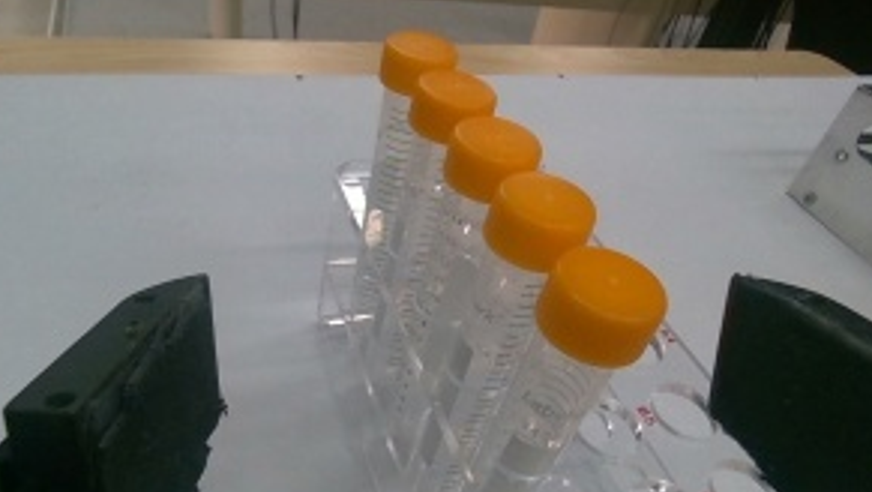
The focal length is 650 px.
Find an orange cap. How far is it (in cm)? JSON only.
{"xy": [540, 214], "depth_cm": 12.5}
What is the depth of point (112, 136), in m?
0.335
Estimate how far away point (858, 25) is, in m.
1.269
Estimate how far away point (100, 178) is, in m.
0.307
